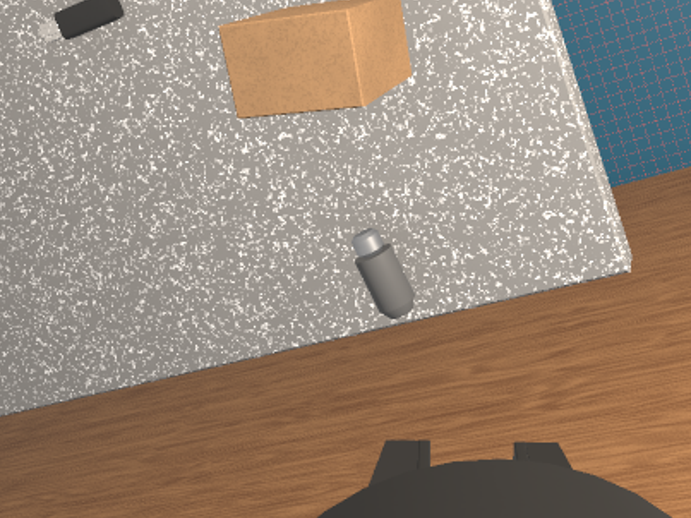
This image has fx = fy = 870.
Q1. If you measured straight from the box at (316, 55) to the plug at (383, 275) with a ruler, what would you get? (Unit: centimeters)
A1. That's roughly 15.3 centimetres.

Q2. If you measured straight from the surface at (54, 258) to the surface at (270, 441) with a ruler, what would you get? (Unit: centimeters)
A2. That's roughly 40.3 centimetres.

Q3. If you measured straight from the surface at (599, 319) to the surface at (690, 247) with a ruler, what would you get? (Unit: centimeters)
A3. That's roughly 17.8 centimetres.

